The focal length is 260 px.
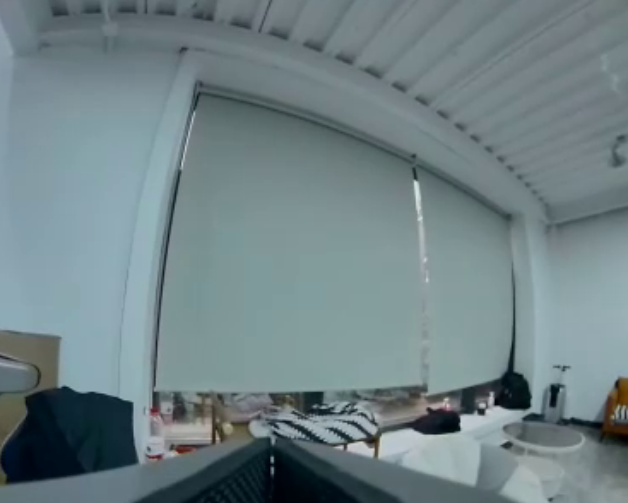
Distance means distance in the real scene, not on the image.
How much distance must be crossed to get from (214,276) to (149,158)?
0.657 meters

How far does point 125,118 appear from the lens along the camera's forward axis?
42.72 inches

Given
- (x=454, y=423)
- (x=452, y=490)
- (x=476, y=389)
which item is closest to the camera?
(x=452, y=490)

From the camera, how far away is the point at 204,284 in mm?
1193

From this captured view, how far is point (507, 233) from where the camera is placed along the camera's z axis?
9.543 feet

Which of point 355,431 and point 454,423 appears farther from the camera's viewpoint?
point 454,423

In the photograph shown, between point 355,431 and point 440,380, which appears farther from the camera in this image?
point 440,380

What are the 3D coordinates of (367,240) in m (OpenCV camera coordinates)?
(0.350, -0.078, 1.737)

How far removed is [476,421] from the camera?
1742mm

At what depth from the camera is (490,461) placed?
1.085 m

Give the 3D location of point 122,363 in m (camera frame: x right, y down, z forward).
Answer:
(-0.745, 0.408, 0.768)

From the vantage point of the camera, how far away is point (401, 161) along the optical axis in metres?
2.152

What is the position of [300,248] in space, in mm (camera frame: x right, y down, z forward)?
(-77, -16, 1489)

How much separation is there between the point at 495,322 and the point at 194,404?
2.830 m

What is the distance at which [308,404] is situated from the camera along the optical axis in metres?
1.355

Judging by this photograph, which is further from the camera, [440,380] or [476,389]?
[476,389]

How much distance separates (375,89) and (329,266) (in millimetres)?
1330

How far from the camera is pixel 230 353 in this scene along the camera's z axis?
1.150m

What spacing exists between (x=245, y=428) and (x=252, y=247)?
2.949ft

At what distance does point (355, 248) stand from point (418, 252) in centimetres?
60.0

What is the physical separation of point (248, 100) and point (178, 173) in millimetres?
727

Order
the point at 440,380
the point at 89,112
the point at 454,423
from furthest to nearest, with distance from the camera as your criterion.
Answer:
the point at 440,380 → the point at 454,423 → the point at 89,112

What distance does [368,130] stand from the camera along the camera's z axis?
6.607 ft
